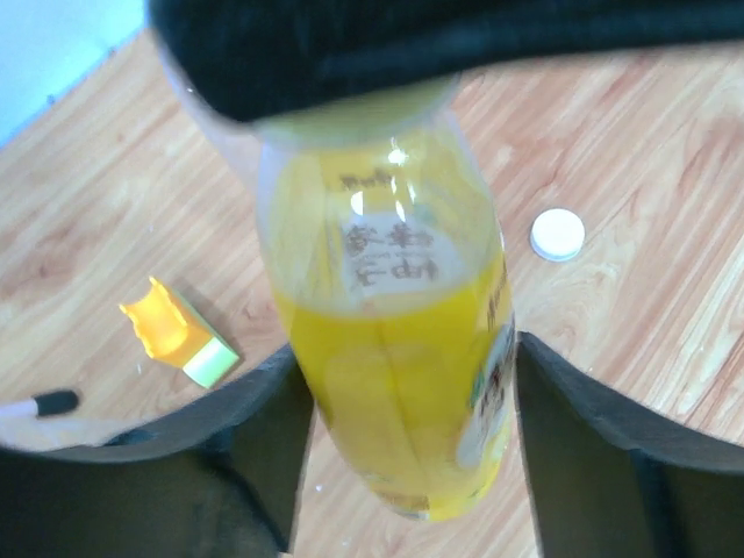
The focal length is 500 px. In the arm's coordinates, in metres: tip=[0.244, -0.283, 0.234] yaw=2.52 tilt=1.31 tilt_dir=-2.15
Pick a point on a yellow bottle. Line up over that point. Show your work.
Yellow bottle: pixel (398, 349)
Going straight down, the gripper lands at: (418, 342)
Error right in the image ≈ 0.005 m (measured parallel to the ground, though from here the point appears left of the landing spot)
Error up in the image ≈ -0.019 m
Image right, in the arm's axes = (cos(yaw), sin(yaw)) = (cos(2.52), sin(2.52)) = (-0.813, 0.582)
Image up, in the arm's axes = (-sin(yaw), cos(yaw)) = (-0.582, -0.813)
Move = error right × image right + error up × image up = 0.005 × (-0.813, 0.582) + (-0.019) × (-0.582, -0.813) = (0.007, 0.018) m
New position = tip + move = (0.244, -0.283) + (0.007, 0.018) = (0.251, -0.265) m
Distance to move = √(0.007² + 0.018²) = 0.019 m
Lined up already (within 0.02 m)? 0.019 < 0.02, so yes
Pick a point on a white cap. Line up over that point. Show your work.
White cap: pixel (557, 233)
Going straight down, the gripper lands at: (418, 342)
Error right in the image ≈ 0.076 m
Error up in the image ≈ 0.146 m
Image right, in the arm's axes = (cos(yaw), sin(yaw)) = (cos(2.52), sin(2.52)) = (-0.813, 0.582)
Image up, in the arm's axes = (-sin(yaw), cos(yaw)) = (-0.582, -0.813)
Move = error right × image right + error up × image up = 0.076 × (-0.813, 0.582) + 0.146 × (-0.582, -0.813) = (-0.147, -0.074) m
New position = tip + move = (0.244, -0.283) + (-0.147, -0.074) = (0.097, -0.357) m
Distance to move = √((-0.147)² + (-0.074)²) = 0.165 m
Lined up already (within 0.02 m)? 0.165 ≥ 0.02, so no
